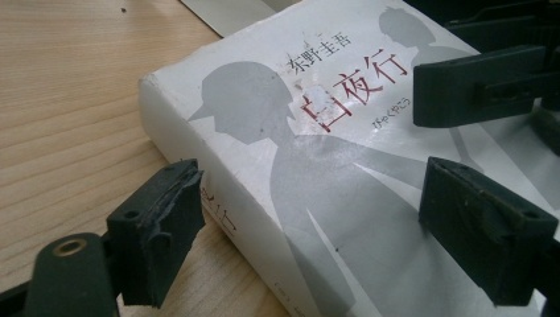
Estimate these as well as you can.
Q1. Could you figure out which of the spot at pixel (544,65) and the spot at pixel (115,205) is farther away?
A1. Of the spot at pixel (544,65) and the spot at pixel (115,205), the one sitting further away is the spot at pixel (115,205).

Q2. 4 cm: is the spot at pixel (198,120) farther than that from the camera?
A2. yes

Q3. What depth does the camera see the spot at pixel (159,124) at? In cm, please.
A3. In this image, the depth of the spot at pixel (159,124) is roughly 11 cm.

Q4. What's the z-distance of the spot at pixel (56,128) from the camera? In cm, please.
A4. The spot at pixel (56,128) sits 13 cm from the camera.

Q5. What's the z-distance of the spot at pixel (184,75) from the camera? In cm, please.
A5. The depth of the spot at pixel (184,75) is 11 cm.

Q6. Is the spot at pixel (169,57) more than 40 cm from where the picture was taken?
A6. no

